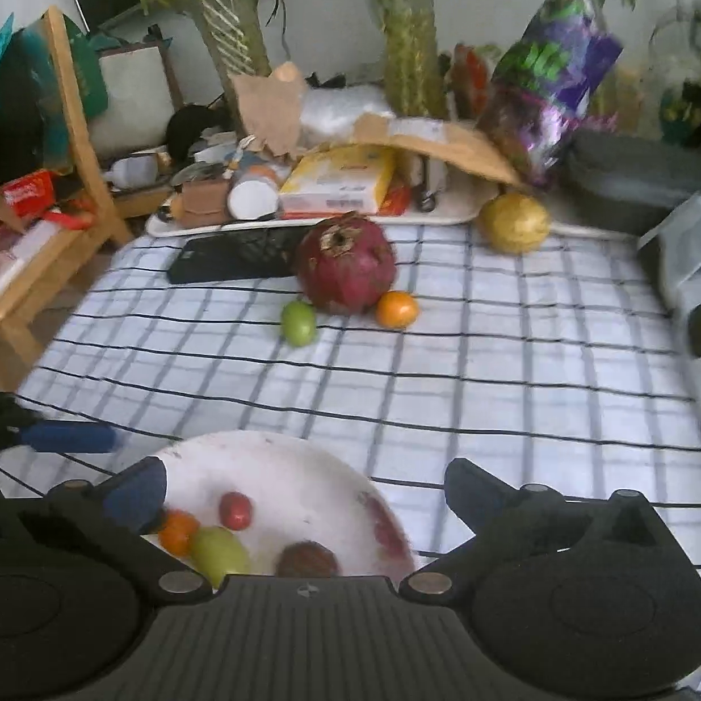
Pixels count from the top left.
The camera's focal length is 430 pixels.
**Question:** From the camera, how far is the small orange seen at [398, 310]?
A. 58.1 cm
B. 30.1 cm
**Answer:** B

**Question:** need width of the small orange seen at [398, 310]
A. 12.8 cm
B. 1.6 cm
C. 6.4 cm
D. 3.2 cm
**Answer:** D

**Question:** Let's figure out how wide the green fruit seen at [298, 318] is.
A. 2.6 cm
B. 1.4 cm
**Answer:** A

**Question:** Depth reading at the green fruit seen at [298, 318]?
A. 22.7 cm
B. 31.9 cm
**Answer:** B

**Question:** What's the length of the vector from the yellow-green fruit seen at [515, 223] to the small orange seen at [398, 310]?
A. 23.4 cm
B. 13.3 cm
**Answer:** B

